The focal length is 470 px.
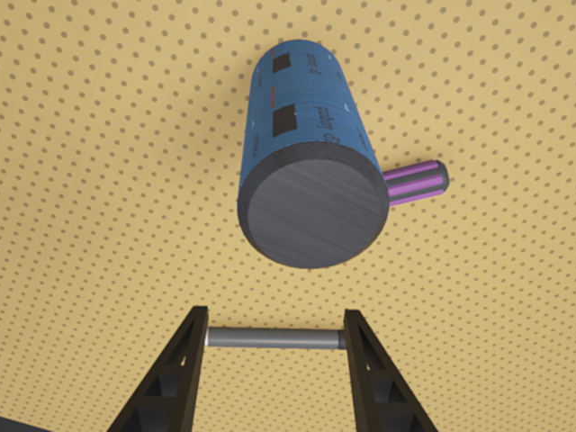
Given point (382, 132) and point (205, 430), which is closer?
point (382, 132)

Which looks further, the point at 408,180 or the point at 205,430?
the point at 205,430

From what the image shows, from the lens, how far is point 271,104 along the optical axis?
18.7cm

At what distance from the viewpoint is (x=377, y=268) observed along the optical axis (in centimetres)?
35.3

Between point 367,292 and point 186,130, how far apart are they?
0.184 meters

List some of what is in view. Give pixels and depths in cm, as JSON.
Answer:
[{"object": "screwdriver", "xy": [417, 181], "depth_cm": 28.7}, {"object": "can", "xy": [308, 163], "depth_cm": 15.0}, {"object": "marker", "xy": [275, 337], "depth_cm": 37.4}]

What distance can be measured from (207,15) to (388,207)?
0.154 meters

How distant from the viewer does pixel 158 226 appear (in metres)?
0.326

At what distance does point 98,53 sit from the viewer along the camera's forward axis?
25.8cm

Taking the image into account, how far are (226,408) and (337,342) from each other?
5.76 inches

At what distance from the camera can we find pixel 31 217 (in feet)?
1.045

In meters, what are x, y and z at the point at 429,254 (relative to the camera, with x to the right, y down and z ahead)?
(0.102, 0.028, 0.346)

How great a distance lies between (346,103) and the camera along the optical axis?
192 mm

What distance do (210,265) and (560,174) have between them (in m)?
0.244

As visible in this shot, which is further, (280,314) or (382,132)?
(280,314)

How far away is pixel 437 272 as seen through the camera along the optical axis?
35.6cm

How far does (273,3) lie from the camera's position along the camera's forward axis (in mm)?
247

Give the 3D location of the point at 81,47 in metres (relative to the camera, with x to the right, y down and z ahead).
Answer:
(-0.114, -0.093, 0.256)
